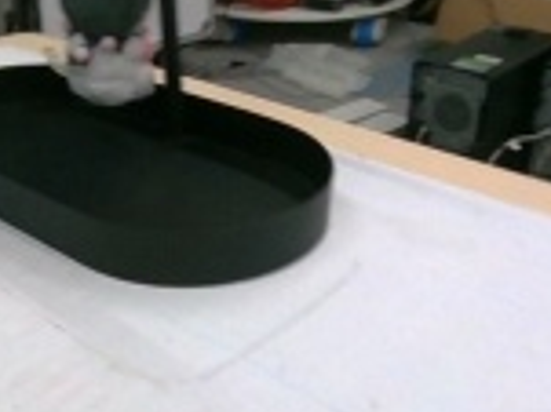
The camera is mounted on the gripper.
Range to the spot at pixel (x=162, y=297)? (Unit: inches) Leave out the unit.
14.3
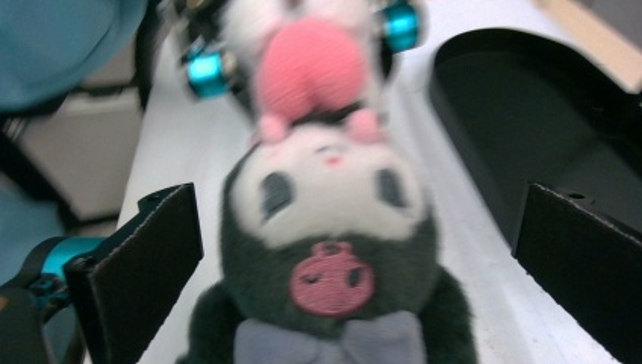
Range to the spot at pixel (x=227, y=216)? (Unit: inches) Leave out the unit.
3.0
